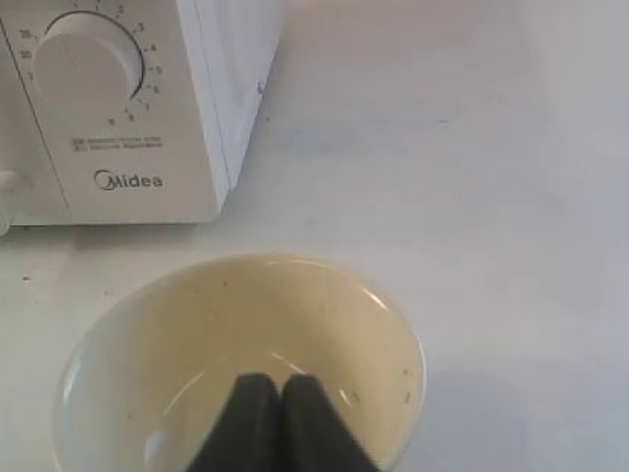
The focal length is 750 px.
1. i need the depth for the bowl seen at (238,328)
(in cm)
The depth is 31.7 cm.
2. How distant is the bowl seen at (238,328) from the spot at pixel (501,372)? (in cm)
My estimate is 11.0 cm.
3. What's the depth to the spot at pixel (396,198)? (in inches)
It's 16.4 in away.
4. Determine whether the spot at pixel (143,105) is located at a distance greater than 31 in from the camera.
no
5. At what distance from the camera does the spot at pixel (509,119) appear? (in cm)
Estimated at 47.6 cm.
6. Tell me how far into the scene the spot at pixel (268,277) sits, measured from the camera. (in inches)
Estimated at 12.0 in.
